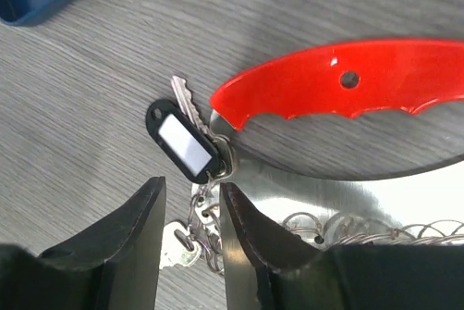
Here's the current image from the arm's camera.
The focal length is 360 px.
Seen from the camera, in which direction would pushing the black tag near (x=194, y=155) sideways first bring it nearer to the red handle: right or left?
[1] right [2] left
[1] right
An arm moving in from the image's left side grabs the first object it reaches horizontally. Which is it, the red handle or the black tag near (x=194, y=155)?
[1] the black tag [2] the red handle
[1] the black tag
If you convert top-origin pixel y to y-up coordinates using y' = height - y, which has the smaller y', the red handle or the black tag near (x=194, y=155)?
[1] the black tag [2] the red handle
[1] the black tag
